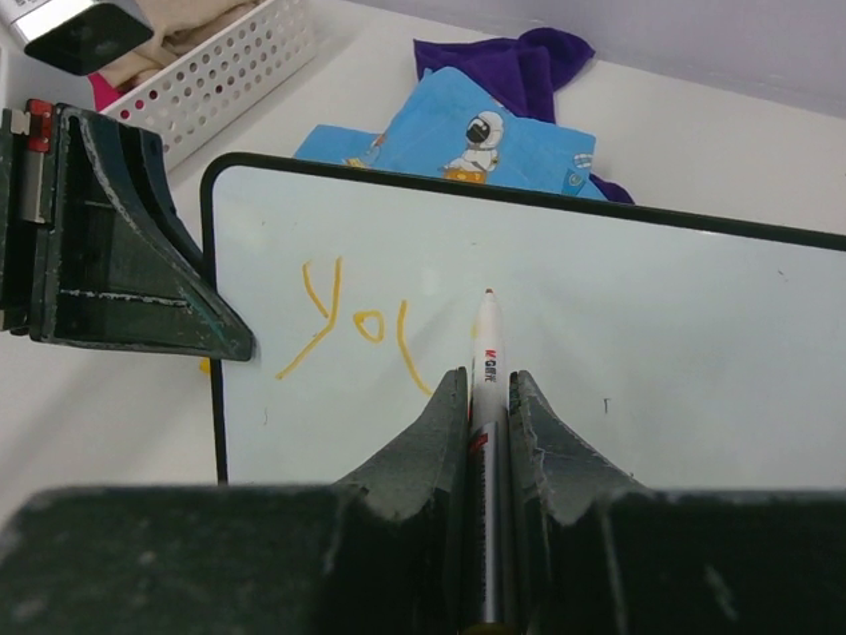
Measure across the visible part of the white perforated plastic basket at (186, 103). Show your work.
Physical span ≈ 7.4 cm
Edges: (203, 44), (247, 108)
Span in the image = √((247 − 203)² + (108 − 44)²) = 78 px
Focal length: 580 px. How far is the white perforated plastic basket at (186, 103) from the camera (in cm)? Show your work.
Distance = focal length × physical span / span in the image = 580 × 7.4 / 78 = 55.0 cm
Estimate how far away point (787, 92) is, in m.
0.558
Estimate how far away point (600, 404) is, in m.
0.245
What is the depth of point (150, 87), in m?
0.472
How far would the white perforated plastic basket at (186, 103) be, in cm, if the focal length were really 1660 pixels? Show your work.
Distance = focal length × physical span / span in the image = 1660 × 7.4 / 78 = 157.5 cm
